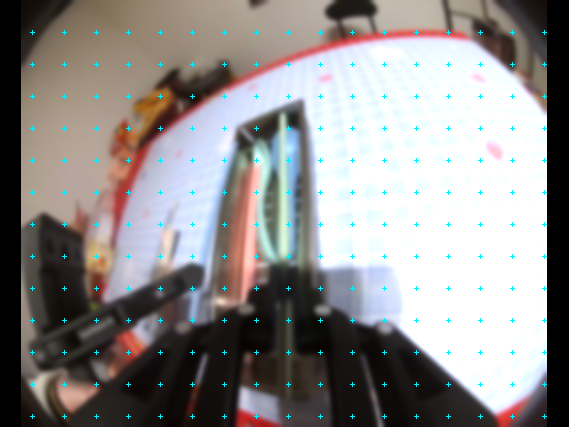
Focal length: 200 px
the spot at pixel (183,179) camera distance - 0.352 m.
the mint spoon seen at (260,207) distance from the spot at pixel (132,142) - 0.925 m.
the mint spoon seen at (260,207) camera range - 0.200 m.
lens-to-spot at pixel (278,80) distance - 0.335 m.
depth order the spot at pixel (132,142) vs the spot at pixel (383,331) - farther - The spot at pixel (132,142).
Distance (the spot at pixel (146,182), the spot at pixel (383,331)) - 0.616 m.
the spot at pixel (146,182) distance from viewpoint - 0.477 m.
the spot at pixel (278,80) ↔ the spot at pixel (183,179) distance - 0.271 m.
